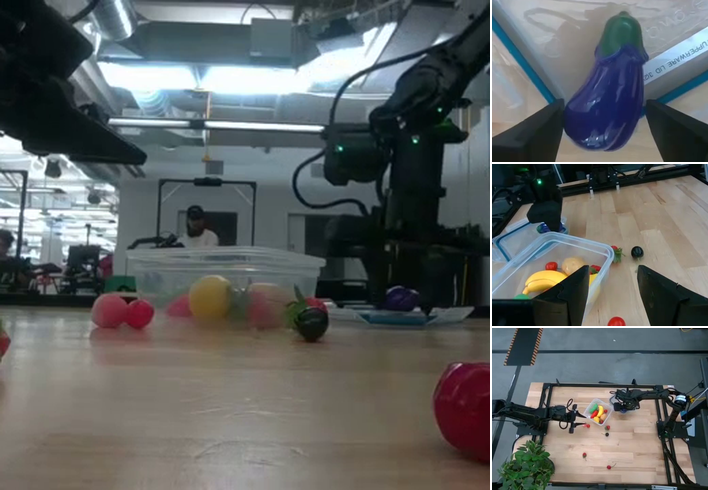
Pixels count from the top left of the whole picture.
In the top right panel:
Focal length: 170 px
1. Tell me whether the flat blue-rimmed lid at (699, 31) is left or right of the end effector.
Right.
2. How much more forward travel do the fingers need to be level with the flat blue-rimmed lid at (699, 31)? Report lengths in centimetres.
Approximately 0.6 cm.
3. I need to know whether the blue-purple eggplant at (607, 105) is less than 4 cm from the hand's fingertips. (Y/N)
Y.
